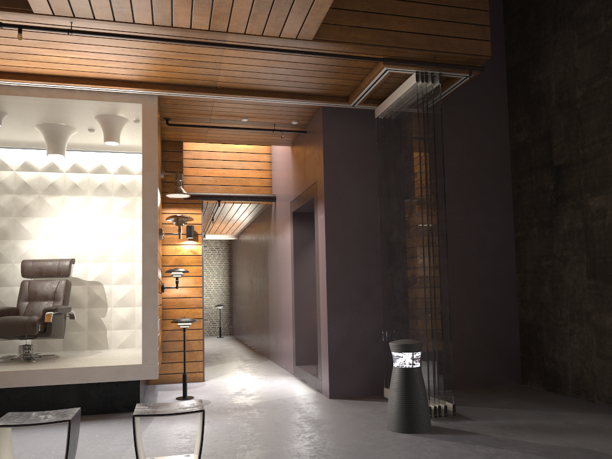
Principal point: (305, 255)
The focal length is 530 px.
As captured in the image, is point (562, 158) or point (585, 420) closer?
point (585, 420)

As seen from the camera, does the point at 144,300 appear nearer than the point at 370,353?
Yes

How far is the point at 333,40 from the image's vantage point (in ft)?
13.9

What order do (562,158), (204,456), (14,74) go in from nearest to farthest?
(204,456), (14,74), (562,158)

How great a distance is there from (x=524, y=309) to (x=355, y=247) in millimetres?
2060

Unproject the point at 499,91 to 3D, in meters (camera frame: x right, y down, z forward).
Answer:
(2.27, -1.93, 6.19)

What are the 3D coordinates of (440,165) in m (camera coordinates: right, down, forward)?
(1.18, -0.79, 4.66)

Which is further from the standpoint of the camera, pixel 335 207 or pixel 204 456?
pixel 335 207

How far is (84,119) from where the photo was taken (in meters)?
5.44

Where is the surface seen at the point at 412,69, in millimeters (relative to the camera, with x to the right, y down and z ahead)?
(921, -1619, 4598)

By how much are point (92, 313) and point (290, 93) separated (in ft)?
11.5

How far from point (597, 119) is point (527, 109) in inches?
41.5

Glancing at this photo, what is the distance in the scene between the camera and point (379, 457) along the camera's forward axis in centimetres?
346

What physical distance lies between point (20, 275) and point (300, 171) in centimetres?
354

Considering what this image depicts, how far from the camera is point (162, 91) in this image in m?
4.96

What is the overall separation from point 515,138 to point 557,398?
287 centimetres

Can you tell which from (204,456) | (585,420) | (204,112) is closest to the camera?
(204,456)

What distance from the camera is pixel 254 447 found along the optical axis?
12.3 ft

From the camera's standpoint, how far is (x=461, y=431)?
13.3ft

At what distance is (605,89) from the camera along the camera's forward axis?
15.7 ft

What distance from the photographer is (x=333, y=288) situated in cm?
551

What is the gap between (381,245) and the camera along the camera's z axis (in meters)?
5.42

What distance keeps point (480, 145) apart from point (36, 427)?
5.31 metres
